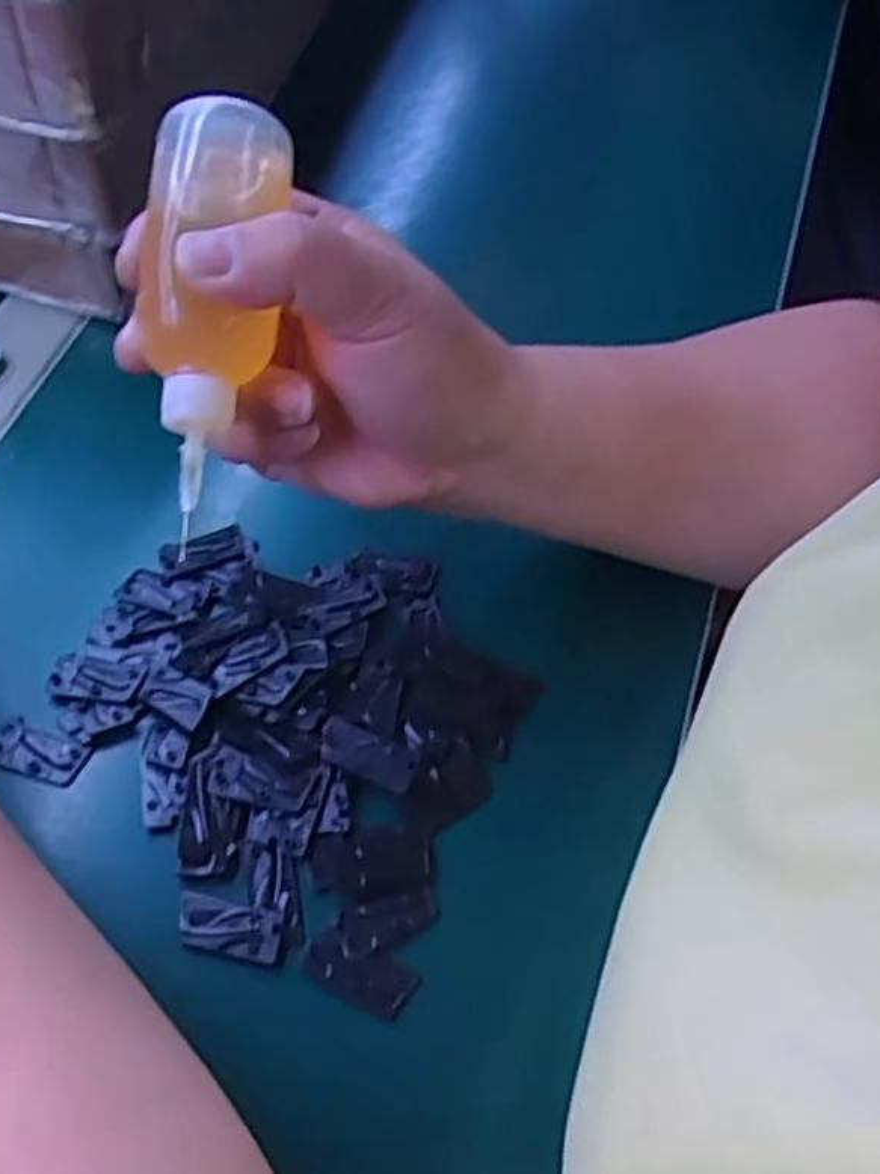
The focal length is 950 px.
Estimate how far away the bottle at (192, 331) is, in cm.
26.0
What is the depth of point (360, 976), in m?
0.30
